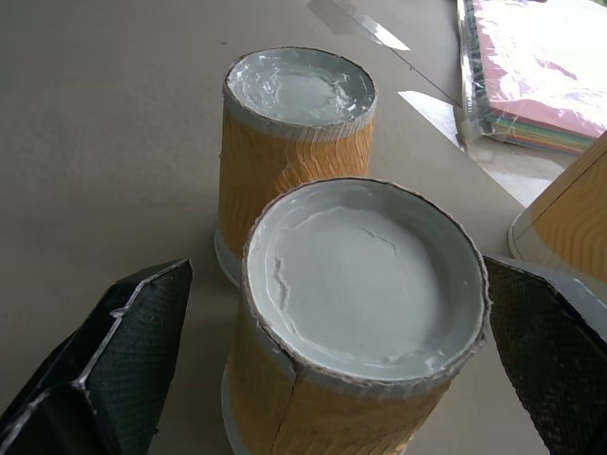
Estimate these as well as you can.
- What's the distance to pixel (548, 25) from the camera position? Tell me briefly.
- Looks like 0.347 m.
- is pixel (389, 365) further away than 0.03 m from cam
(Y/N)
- Y.
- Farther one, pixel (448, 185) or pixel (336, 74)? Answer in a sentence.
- Pixel (448, 185) sits farther back.
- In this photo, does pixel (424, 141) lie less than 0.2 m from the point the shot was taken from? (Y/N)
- N.
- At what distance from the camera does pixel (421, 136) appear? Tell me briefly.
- 0.250 m or so.
